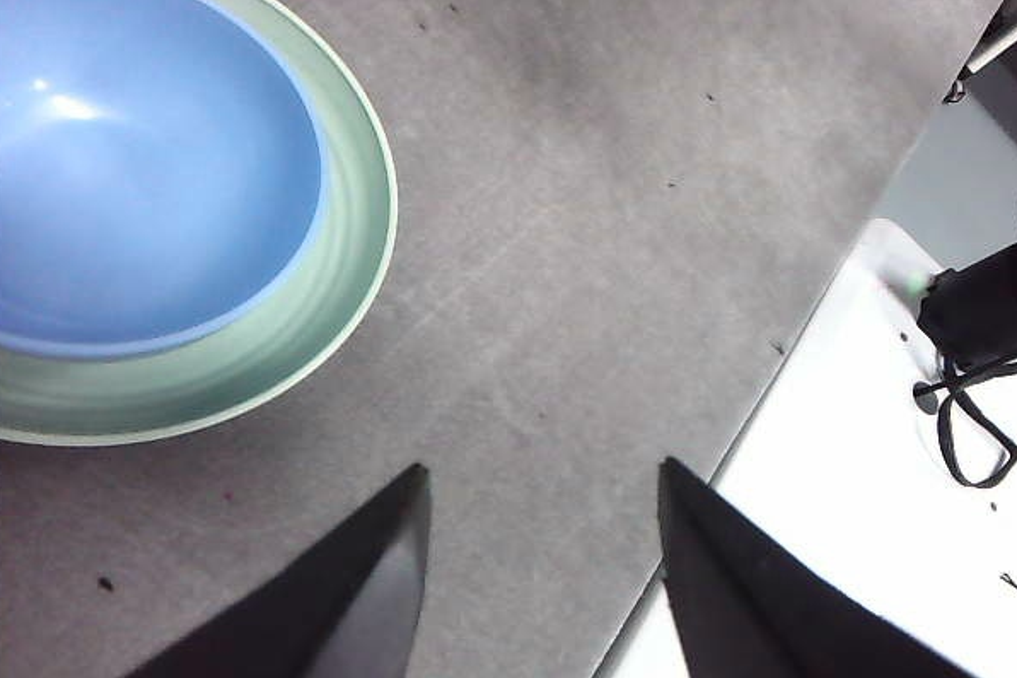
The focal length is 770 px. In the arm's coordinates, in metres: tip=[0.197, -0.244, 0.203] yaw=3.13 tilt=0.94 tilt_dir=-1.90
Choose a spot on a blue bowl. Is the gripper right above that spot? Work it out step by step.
Blue bowl: at (133, 151)
Going straight down, the gripper lands at: (339, 625)
Offset right in the image ≈ -0.100 m
Offset up in the image ≈ 0.156 m
Image right, in the arm's axes = (cos(yaw), sin(yaw)) = (cos(3.13), sin(3.13)) = (-1.000, 0.012)
Image up, in the arm's axes = (-sin(yaw), cos(yaw)) = (-0.012, -1.000)
Move = offset right × image right + offset up × image up = -0.100 × (-1.000, 0.012) + 0.156 × (-0.012, -1.000) = (0.098, -0.157) m
Goal = tip + move = (0.197, -0.244) + (0.098, -0.157) = (0.295, -0.401) m
Length of the move = √(0.098² + (-0.157)²) = 0.185 m
Lined up (within 0.02 m)? 0.185 ≥ 0.02, so no
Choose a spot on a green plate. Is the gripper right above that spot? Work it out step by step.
Green plate: at (338, 289)
Going straight down, the gripper lands at: (339, 625)
Offset right in the image ≈ -0.021 m
Offset up in the image ≈ 0.108 m
Image right, in the arm's axes = (cos(yaw), sin(yaw)) = (cos(3.13), sin(3.13)) = (-1.000, 0.012)
Image up, in the arm's axes = (-sin(yaw), cos(yaw)) = (-0.012, -1.000)
Move = offset right × image right + offset up × image up = -0.021 × (-1.000, 0.012) + 0.108 × (-0.012, -1.000) = (0.020, -0.108) m
Goal = tip + move = (0.197, -0.244) + (0.020, -0.108) = (0.217, -0.352) m
Length of the move = √(0.020² + (-0.108)²) = 0.110 m
Lined up (within 0.02 m)? 0.110 ≥ 0.02, so no
